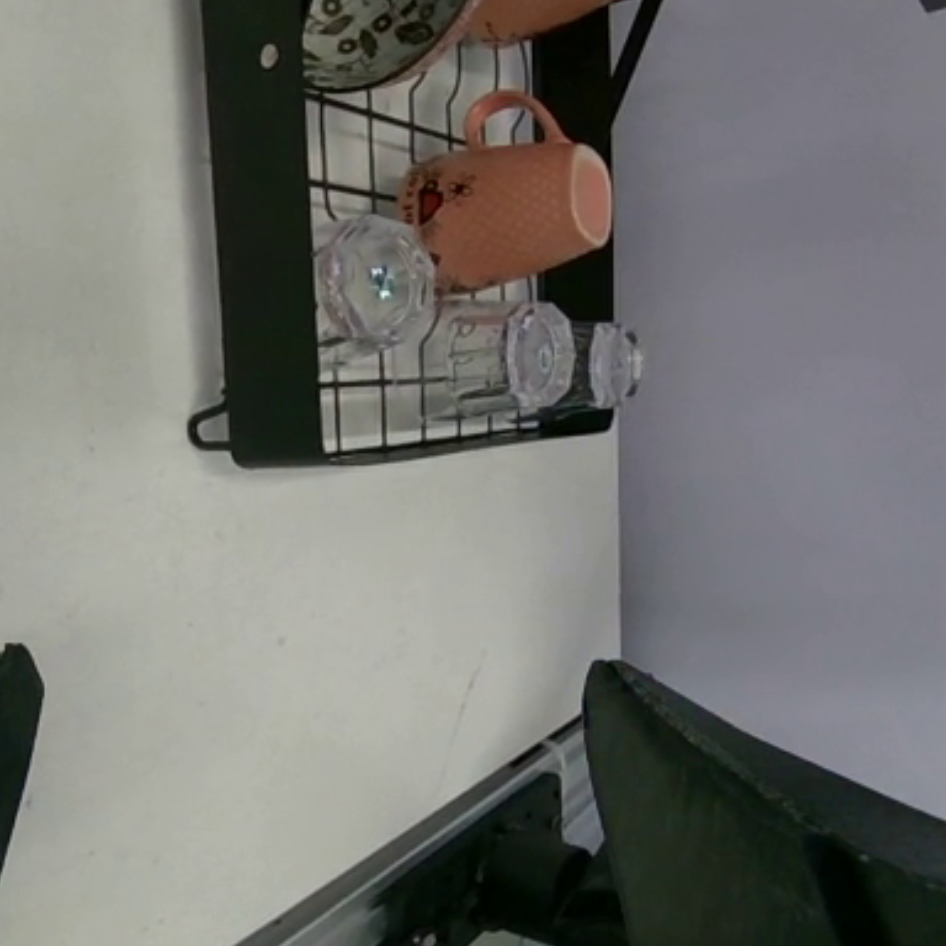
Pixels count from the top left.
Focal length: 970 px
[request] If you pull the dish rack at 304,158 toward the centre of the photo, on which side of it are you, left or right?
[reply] Right.
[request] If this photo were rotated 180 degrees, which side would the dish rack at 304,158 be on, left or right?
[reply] Right.
